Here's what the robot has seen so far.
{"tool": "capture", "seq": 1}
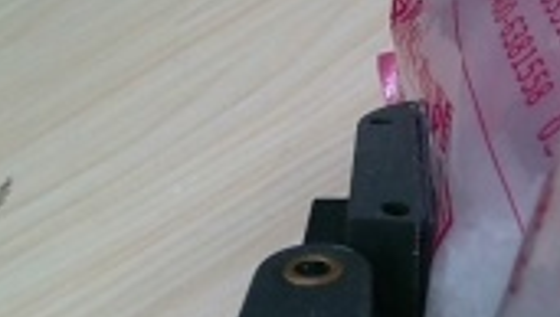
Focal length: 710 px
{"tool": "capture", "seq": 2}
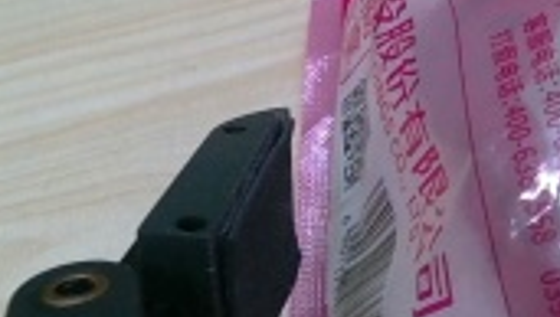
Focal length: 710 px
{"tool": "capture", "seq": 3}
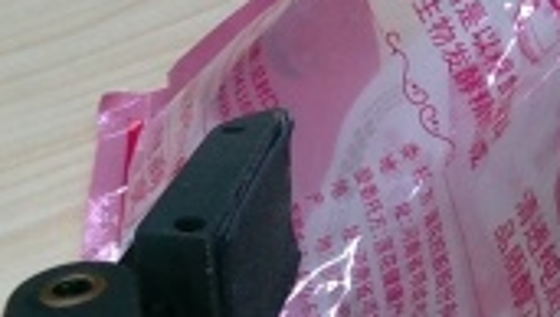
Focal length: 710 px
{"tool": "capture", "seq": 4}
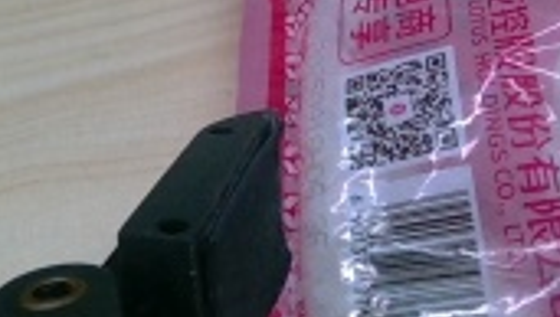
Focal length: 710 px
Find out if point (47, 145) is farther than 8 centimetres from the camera yep
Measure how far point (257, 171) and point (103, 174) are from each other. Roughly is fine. Roughly 9 centimetres.
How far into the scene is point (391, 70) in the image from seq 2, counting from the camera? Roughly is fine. I'd estimate 11 centimetres.
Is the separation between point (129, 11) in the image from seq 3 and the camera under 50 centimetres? yep
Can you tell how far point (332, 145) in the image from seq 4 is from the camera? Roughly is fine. Approximately 14 centimetres.
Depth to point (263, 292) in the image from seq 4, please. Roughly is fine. Maybe 9 centimetres.
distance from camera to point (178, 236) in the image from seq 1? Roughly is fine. Looks like 25 centimetres.
